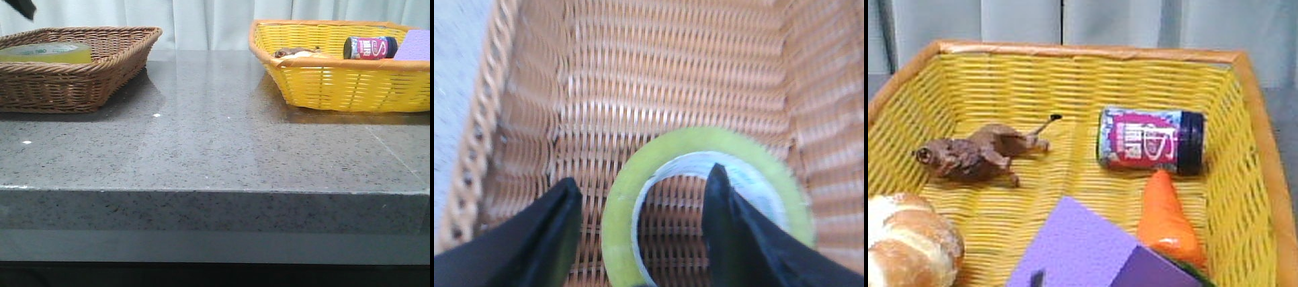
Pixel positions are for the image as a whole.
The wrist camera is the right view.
How much jaw opening does the purple-labelled can at pixel (1150, 136) require (m)? No need to be exact. 0.04
Say the depth of the carrot at pixel (1168, 218). (in m) No need to be exact. 0.45
How long is the purple-labelled can at pixel (1150, 136) please (m)? No need to be exact. 0.08
In this picture, how far from the camera is the purple block at pixel (1105, 271) (m)? No need to be exact. 0.34
How far back from the lens is the purple-labelled can at pixel (1150, 136) (m)? No need to be exact. 0.55
